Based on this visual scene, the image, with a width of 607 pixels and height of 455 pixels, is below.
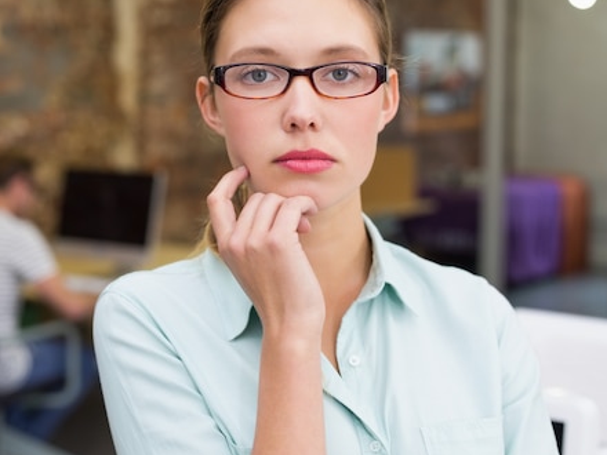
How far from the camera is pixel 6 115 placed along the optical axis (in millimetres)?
5612

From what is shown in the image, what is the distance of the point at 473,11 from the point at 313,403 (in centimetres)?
501

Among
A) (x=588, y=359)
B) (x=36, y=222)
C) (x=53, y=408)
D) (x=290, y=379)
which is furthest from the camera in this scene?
(x=36, y=222)

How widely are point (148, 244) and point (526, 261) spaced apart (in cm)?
207

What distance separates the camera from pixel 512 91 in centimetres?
592

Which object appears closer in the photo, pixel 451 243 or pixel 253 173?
pixel 253 173

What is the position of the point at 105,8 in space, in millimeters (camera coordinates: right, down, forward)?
(-1045, -1155, 6161)

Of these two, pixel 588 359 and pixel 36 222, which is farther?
pixel 36 222

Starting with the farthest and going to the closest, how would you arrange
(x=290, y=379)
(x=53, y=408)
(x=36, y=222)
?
(x=36, y=222) → (x=53, y=408) → (x=290, y=379)

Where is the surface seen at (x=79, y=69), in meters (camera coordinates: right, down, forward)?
(-1.16, -0.82, 6.03)

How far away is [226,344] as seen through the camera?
1.34 m

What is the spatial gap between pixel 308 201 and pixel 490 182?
4.80 meters

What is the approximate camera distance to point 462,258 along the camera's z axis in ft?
20.3

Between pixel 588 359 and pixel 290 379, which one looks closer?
pixel 290 379

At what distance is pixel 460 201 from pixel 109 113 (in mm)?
1923

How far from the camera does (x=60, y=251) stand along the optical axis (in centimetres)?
542

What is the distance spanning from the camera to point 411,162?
20.8 ft

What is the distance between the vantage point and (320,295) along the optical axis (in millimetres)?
1281

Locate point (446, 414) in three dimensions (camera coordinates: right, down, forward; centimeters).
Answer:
(17, 22, 137)

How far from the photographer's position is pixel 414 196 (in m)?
6.34

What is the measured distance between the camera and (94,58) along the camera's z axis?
612 cm

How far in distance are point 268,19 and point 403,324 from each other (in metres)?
0.40

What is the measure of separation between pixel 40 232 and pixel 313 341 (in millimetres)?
4800
